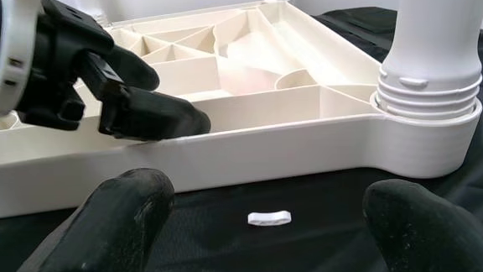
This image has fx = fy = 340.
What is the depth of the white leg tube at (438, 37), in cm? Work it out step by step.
Physical size ≈ 4.1 cm
Opposite edges: (396, 32), (477, 42)
Apparent size = √((477 - 396)² + (42 - 32)²) = 82 px
Depth = focal length × physical size / apparent size = 340 × 4.1 / 82 = 17.0 cm
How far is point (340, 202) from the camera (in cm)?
19.6
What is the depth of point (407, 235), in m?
0.079
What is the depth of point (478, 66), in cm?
18.4
